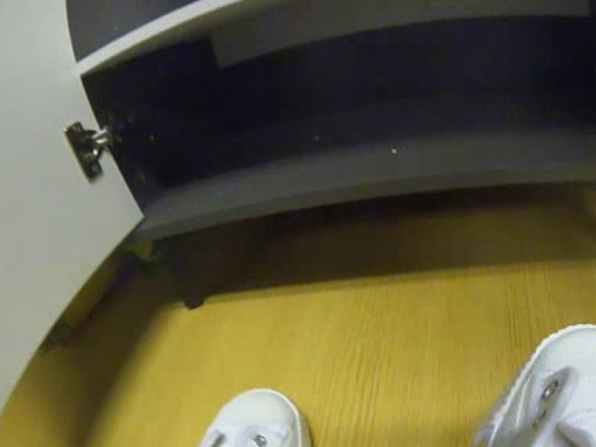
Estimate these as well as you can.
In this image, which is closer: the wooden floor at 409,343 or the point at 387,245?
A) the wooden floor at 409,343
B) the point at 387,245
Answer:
A)
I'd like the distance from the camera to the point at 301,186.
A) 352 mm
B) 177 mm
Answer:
A)
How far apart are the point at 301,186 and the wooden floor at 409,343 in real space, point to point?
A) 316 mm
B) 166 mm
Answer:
B)
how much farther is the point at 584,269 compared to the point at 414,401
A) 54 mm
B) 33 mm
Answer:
A)
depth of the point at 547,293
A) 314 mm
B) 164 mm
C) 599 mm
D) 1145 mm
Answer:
A)
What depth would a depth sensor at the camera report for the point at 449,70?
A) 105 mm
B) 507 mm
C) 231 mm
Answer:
B)
